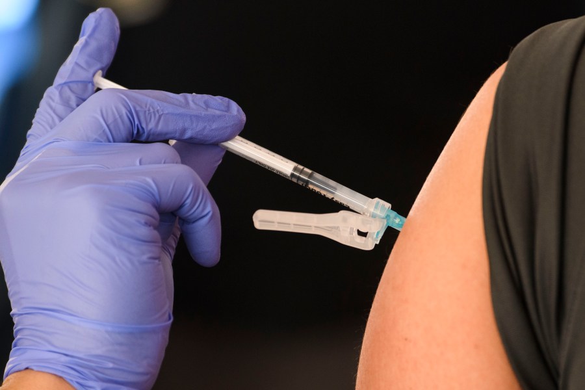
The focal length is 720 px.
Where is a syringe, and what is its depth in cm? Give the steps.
Position in the image: (299, 175)
Edge pixels: (93, 79), (403, 222)
Apparent size = sqrt((403 - 93)^2 + (222 - 79)^2) = 341 px
True size ≈ 13.3 cm
Distance from the camera = focal length * true size / apparent size = 720 * 13.3 / 341 = 28.1 cm
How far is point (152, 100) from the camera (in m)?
0.28
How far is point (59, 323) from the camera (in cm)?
24.5
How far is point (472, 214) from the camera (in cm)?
19.5
